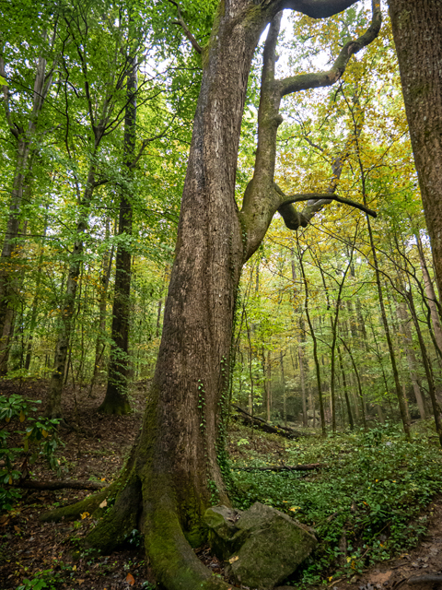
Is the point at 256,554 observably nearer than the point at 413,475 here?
Yes

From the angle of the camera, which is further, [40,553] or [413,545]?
[40,553]

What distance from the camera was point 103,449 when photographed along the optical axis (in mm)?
6332

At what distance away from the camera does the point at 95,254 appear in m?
6.56

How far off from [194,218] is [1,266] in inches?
222

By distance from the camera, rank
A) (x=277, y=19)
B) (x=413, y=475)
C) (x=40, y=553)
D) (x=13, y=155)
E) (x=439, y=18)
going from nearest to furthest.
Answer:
(x=439, y=18)
(x=40, y=553)
(x=413, y=475)
(x=277, y=19)
(x=13, y=155)

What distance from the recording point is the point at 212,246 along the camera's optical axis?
12.4ft

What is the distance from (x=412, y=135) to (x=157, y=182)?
6931mm

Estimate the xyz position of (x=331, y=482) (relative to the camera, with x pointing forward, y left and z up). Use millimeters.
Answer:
(4168, -1591, -2686)

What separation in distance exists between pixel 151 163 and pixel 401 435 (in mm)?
9979

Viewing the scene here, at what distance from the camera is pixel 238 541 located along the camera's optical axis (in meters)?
2.57

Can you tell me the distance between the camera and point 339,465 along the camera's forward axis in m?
5.15

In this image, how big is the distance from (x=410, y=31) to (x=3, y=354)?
1184 centimetres

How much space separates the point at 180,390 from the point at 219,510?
1201 millimetres

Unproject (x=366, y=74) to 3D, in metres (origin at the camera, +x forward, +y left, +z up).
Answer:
(7.75, -3.89, 5.88)

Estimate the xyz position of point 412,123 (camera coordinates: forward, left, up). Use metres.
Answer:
(2.12, -1.40, 1.24)

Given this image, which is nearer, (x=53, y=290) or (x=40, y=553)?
(x=40, y=553)

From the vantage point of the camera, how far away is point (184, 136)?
846cm

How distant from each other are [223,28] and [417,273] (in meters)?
19.7

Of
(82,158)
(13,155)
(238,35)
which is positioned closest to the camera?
(238,35)

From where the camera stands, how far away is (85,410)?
8242mm

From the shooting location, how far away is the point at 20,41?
779 cm

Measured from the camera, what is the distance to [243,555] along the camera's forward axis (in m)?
2.47
